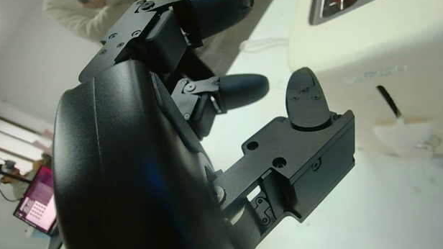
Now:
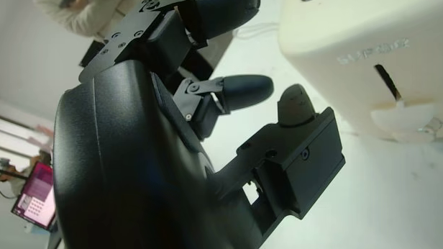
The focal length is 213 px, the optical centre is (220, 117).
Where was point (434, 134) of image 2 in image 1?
[432, 150]
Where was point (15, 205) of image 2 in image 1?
[17, 208]
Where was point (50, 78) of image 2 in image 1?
[58, 83]
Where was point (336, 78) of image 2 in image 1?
[341, 95]
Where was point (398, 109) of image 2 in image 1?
[399, 126]
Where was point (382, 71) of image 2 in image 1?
[384, 92]
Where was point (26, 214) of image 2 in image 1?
[27, 217]
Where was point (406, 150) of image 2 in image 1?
[408, 164]
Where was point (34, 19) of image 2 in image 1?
[45, 25]
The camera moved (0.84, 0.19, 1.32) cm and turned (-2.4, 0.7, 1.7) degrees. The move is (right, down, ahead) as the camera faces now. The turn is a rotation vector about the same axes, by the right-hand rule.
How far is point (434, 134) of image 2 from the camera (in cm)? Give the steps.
Same point in image 1: (432, 150)
Lens distortion: small
With the camera's turn undone = (432, 150) rotated by (2.4, -0.7, -1.7) degrees = (427, 134)
Parallax in x = 427 - 434 = -7 px, too small to triangulate
Estimated depth ≈ 16.3 cm
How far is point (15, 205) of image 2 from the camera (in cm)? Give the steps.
Same point in image 1: (17, 208)
Lens distortion: too large to triangulate
Estimated depth ≈ 103.2 cm
